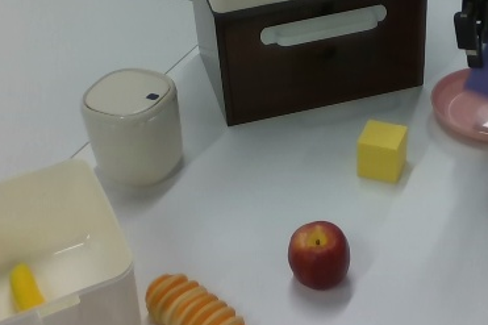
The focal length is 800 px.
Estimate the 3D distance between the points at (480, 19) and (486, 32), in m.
0.08
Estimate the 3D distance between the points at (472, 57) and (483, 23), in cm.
5.4
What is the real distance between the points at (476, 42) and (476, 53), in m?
0.03
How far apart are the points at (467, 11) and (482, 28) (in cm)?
4.4
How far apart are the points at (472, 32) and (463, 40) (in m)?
0.03
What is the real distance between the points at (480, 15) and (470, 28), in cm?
4.1
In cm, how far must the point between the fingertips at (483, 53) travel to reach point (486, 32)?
3.8
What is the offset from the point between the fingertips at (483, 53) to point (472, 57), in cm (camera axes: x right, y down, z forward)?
-2.8, 0.7, -4.2
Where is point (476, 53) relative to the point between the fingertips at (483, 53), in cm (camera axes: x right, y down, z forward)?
-2.4, 0.1, -5.0
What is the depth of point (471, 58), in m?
1.17
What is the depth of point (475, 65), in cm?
117.5
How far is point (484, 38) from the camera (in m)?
1.24
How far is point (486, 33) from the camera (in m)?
1.23
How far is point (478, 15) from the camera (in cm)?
114.4
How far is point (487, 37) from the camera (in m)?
1.23
